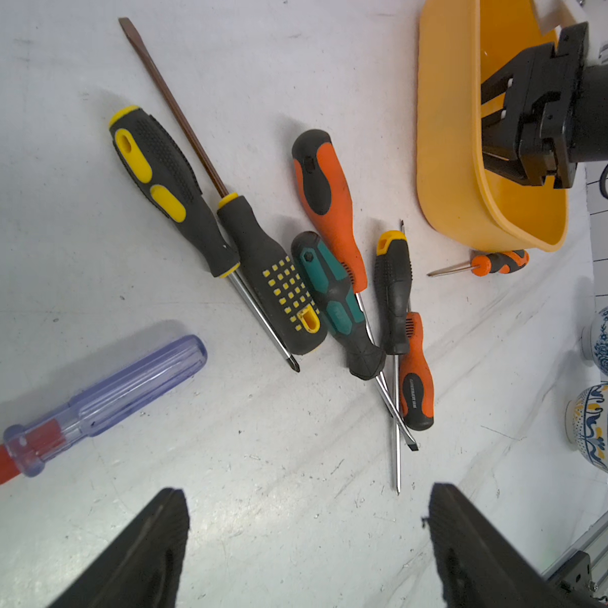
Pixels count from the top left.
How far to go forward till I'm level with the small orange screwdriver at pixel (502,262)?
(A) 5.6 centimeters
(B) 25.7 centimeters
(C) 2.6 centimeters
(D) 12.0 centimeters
(B) 25.7 centimeters

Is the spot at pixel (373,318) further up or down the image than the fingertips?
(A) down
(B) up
(B) up

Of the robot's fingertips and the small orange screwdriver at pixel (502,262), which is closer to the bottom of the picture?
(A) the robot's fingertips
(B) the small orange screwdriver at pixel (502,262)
(A) the robot's fingertips

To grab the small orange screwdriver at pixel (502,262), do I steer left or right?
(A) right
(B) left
(A) right

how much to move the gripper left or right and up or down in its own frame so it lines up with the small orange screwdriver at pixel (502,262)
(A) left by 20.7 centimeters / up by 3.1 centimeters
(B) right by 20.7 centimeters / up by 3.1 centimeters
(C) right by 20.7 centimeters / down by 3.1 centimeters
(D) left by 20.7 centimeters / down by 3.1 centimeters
(C) right by 20.7 centimeters / down by 3.1 centimeters

